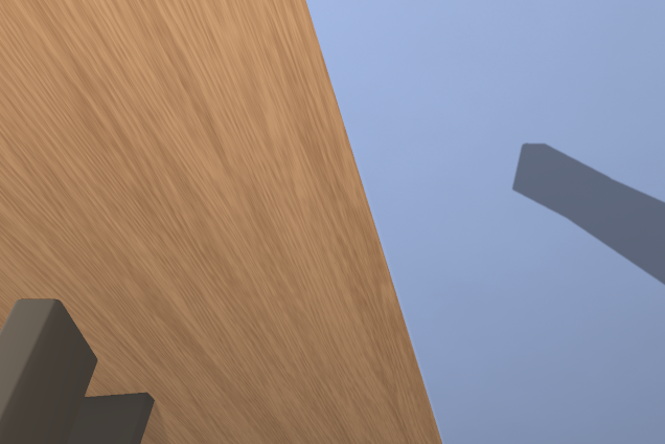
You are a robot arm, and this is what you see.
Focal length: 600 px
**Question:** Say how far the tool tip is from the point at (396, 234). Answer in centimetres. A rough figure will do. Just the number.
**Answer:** 16

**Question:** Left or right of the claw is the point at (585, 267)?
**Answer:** right

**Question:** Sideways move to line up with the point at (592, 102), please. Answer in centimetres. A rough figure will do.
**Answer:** right by 7

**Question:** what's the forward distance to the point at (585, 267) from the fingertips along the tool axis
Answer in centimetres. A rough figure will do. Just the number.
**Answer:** 12

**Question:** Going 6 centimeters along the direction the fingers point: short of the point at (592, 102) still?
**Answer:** yes

